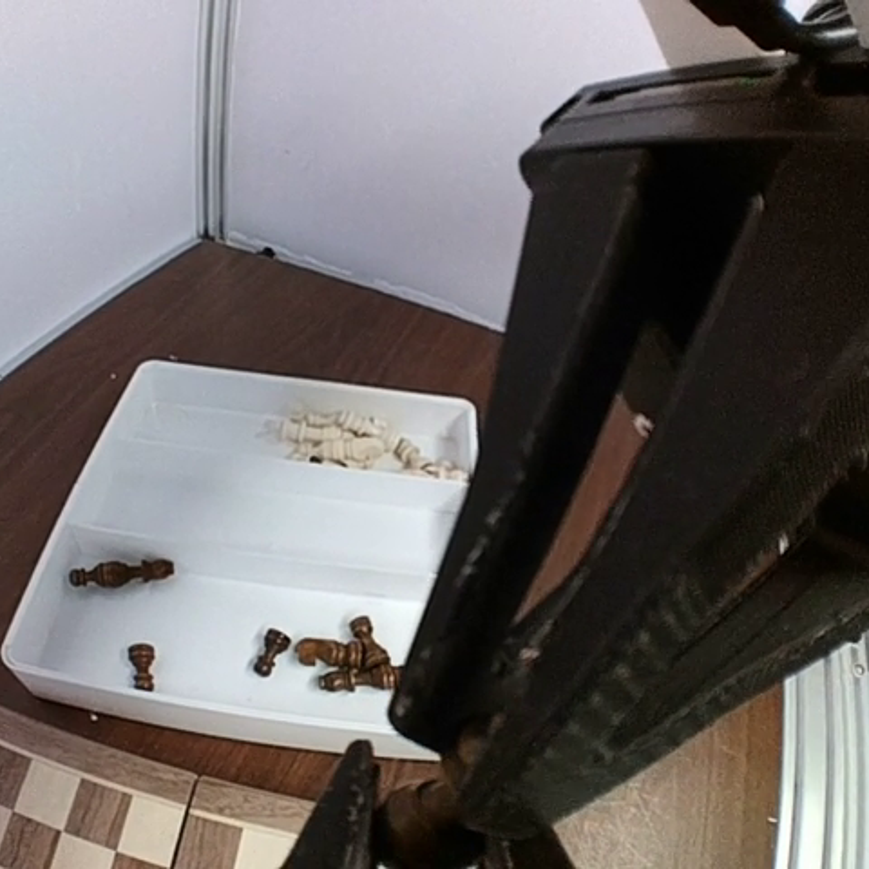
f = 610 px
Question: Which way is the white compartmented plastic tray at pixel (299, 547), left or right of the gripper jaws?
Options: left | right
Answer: left

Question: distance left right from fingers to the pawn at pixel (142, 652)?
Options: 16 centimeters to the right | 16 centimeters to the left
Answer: 16 centimeters to the left

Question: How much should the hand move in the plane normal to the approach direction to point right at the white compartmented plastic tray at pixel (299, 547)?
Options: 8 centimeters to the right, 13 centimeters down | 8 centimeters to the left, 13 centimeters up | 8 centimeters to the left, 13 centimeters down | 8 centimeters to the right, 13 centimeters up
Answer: 8 centimeters to the left, 13 centimeters down

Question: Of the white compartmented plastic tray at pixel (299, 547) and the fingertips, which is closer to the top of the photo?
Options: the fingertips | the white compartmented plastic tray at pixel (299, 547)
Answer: the white compartmented plastic tray at pixel (299, 547)

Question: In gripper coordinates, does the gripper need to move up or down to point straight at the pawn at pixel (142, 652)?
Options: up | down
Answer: down

